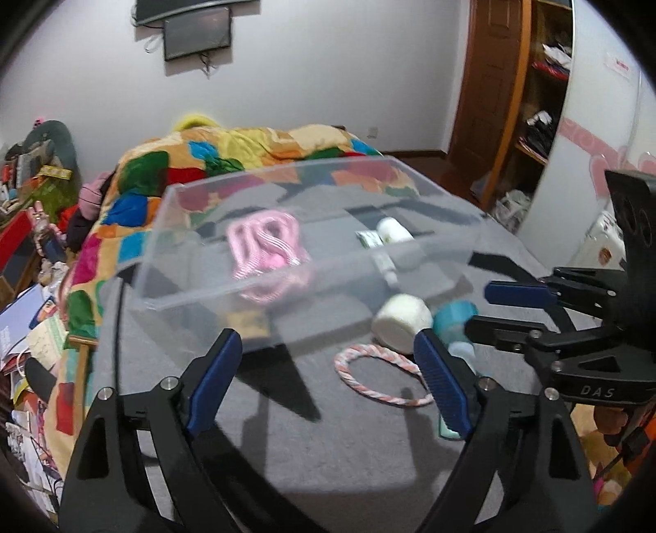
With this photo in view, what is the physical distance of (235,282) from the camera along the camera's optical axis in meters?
0.122

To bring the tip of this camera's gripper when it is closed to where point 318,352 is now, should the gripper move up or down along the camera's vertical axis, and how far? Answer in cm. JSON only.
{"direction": "down", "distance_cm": 2.7}

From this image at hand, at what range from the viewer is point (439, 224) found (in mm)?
229

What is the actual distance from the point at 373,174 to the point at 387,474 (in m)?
0.290

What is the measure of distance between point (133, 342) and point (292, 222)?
192mm

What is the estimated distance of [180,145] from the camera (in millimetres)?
557

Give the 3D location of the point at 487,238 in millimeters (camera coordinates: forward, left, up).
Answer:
(279, -206, 36)

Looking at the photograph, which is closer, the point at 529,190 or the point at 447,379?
the point at 447,379

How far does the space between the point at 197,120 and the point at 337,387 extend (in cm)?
163.0

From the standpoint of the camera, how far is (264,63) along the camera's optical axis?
113.0cm

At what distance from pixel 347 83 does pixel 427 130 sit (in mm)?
946

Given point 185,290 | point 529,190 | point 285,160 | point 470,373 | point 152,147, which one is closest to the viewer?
point 470,373

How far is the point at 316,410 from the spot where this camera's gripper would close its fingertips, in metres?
0.057

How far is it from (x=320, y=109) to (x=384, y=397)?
1796 mm

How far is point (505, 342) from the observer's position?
4.27 inches

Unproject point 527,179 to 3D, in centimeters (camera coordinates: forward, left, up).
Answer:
(117.4, -127.9, 55.5)

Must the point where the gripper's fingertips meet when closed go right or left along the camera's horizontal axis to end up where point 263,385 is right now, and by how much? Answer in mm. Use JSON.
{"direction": "left", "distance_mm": 42}

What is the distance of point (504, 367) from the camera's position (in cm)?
15.2

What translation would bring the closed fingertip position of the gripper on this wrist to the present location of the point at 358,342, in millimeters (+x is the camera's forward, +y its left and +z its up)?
(47, -23, -22)

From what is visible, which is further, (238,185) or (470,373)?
(238,185)

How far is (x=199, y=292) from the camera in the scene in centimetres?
11.6

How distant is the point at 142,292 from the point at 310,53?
1727mm

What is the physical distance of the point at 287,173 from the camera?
0.244 m

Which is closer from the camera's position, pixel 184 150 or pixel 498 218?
pixel 184 150

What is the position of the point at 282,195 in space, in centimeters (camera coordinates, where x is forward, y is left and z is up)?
(25.8, 4.8, 7.5)

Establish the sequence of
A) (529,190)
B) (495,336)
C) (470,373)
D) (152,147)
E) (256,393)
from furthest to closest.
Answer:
(529,190) → (152,147) → (256,393) → (495,336) → (470,373)

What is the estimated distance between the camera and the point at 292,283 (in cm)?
13.4
